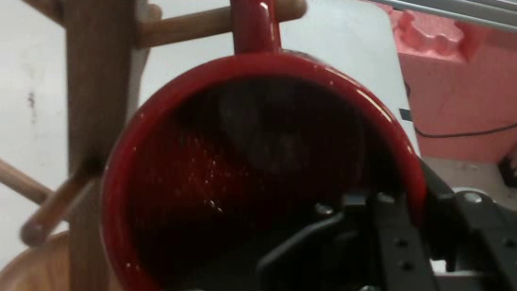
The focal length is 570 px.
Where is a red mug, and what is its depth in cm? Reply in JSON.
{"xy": [262, 134], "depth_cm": 19.8}
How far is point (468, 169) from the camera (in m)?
1.42
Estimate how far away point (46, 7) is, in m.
0.20
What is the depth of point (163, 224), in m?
0.18
